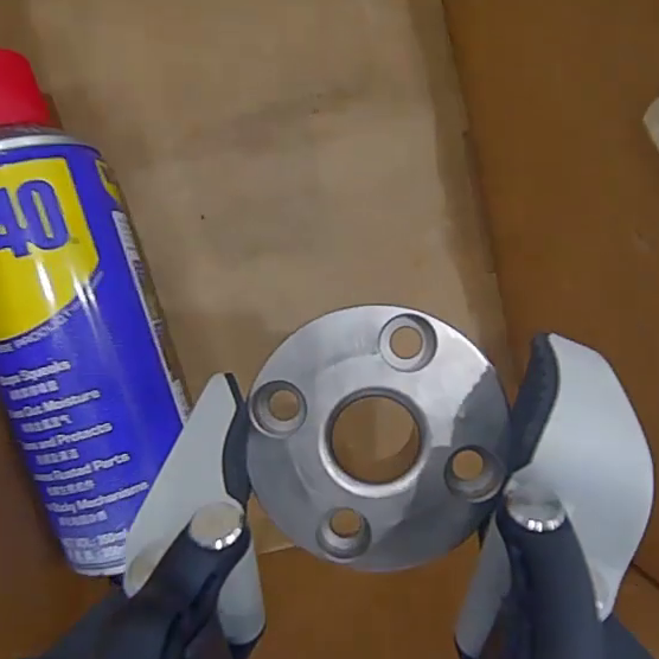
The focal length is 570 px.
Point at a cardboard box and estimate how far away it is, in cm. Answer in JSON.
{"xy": [464, 76], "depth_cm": 24.5}
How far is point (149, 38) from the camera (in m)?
0.233
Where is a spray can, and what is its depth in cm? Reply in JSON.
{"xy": [26, 206], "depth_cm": 18.4}
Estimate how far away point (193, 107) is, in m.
0.241
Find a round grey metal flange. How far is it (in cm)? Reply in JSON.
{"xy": [343, 358], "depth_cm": 12.0}
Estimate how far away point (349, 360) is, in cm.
11.9
